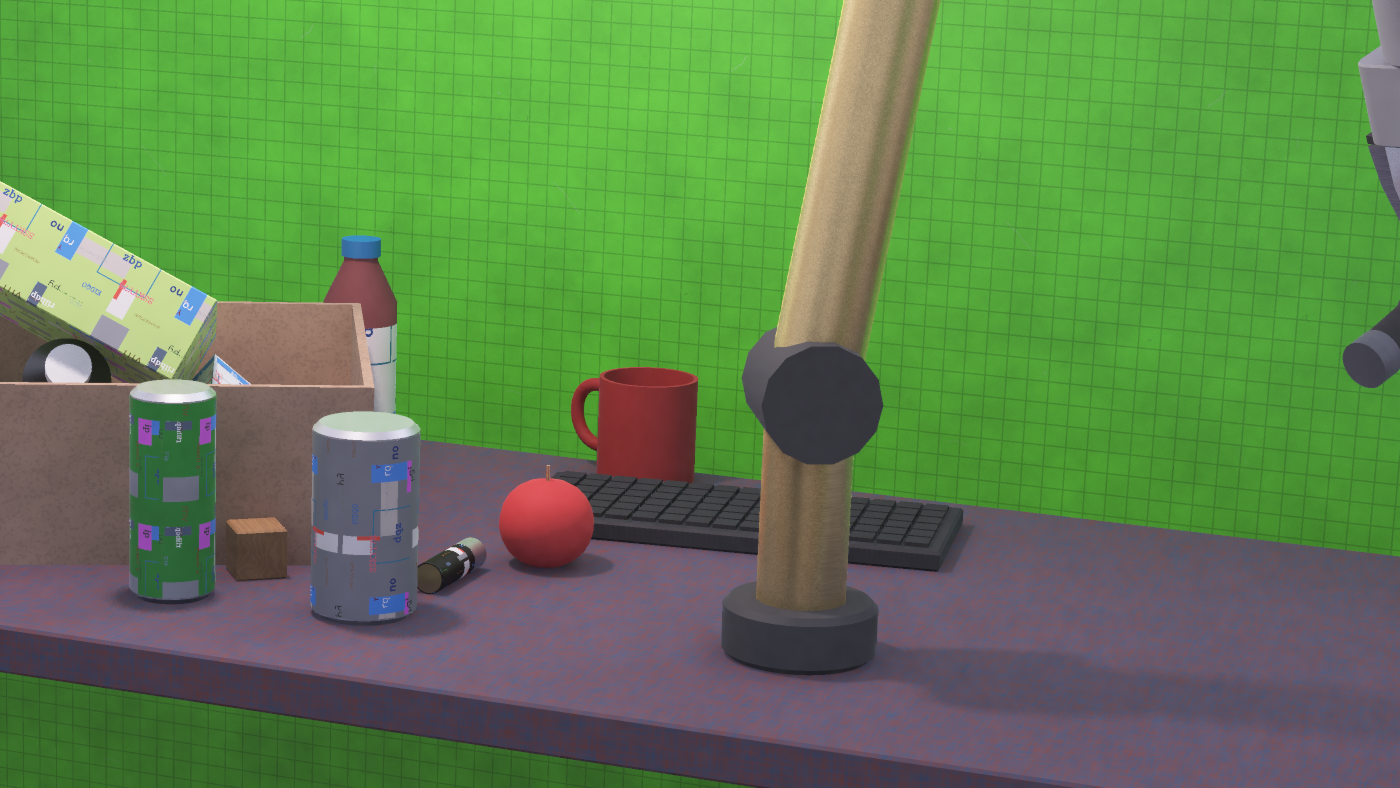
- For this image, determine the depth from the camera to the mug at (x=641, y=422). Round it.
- 2.2 m
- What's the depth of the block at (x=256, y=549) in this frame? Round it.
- 1.9 m
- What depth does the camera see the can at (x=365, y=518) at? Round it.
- 1.8 m
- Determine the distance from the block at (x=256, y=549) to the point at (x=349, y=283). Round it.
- 0.4 m
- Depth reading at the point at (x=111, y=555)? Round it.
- 1.9 m
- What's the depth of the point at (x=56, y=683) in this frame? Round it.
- 2.7 m
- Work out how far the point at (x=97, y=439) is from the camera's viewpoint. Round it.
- 1.9 m
